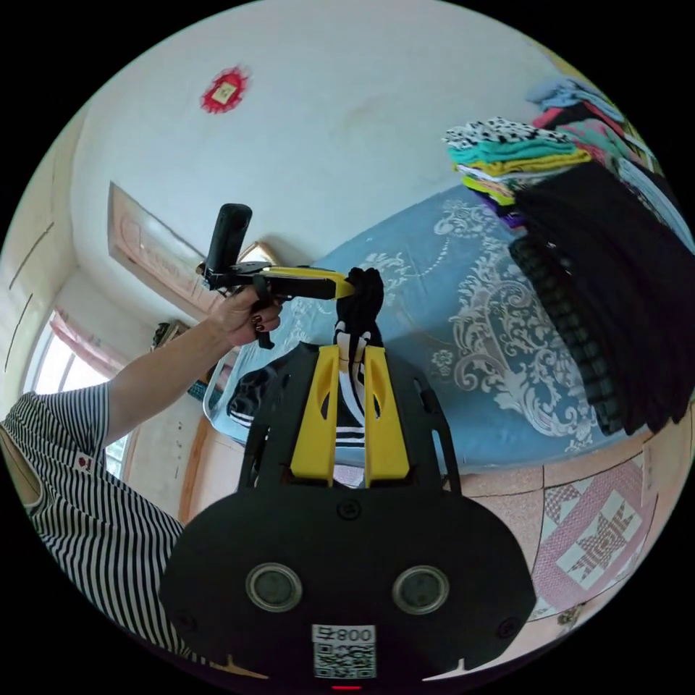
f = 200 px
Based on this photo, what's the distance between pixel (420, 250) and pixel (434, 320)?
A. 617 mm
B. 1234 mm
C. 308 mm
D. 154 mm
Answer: C.
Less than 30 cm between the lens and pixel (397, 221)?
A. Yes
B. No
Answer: B.
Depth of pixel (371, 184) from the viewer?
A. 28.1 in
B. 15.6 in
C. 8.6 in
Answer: A.
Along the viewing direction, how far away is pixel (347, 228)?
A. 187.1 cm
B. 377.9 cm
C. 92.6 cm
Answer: C.
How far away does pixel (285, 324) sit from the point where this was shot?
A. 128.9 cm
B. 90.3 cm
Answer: B.
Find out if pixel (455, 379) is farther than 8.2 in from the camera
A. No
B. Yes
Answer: B.
